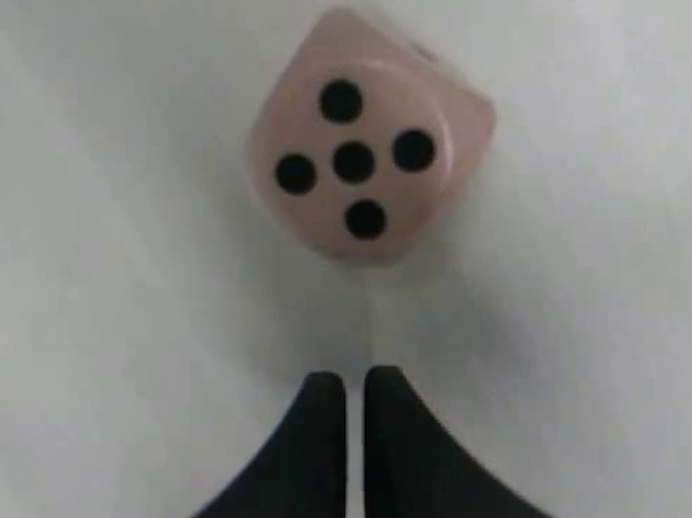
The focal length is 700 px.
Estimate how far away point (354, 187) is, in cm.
9.8
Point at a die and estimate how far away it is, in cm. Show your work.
Pixel: (370, 135)
Edge pixels: (300, 238), (424, 52)
Size in the image = √((424 - 300)² + (238 - 52)²) = 224 px
Real size ≈ 3.1 cm
Distance = focal length × real size / size in the image = 700 × 3.1 / 224 = 9.7 cm
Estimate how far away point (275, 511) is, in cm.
7.3
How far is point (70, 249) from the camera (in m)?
0.138
